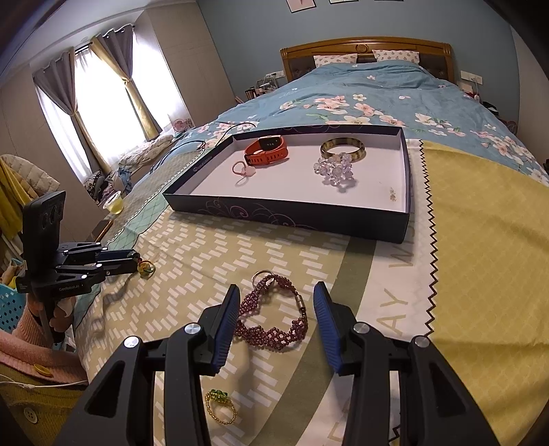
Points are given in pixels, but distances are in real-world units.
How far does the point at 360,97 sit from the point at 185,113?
2.203 metres

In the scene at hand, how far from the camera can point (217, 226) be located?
228 mm

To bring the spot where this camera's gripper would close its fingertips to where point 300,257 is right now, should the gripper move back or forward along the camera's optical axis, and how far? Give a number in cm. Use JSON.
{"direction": "forward", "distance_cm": 3.9}

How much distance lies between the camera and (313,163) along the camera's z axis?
0.857 ft

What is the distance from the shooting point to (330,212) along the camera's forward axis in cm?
15.8

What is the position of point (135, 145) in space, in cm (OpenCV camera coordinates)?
(-171.2, -113.2, 198.2)

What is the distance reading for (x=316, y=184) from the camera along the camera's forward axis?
0.228 m

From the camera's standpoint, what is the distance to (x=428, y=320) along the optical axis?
100 mm

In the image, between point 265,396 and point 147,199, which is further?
point 147,199

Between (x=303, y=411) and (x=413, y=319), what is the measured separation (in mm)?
87

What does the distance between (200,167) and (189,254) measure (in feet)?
0.579

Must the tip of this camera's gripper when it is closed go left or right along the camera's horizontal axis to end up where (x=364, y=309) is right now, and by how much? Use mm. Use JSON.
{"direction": "right", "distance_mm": 56}

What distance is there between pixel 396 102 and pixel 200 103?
7.639 ft

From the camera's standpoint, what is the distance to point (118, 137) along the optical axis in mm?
1753

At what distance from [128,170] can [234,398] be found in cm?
233.7

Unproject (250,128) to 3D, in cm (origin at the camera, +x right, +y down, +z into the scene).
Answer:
(-11.1, -49.3, 85.8)

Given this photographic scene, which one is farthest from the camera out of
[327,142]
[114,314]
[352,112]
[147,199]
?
[352,112]

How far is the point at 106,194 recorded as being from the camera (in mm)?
1513

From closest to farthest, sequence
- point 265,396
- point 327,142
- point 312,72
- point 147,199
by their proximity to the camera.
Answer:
point 265,396, point 327,142, point 147,199, point 312,72

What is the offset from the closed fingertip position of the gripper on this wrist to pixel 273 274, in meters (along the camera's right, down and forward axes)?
(-0.002, -0.008, 0.034)

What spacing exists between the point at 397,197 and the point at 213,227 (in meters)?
0.198

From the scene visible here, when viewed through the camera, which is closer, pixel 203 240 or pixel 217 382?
pixel 217 382

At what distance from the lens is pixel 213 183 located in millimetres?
305

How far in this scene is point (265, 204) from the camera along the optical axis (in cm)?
18.6

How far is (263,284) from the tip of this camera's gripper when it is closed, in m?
0.022

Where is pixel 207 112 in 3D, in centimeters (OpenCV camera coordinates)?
(-86.5, -160.4, 224.6)

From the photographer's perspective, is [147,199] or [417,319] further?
[147,199]
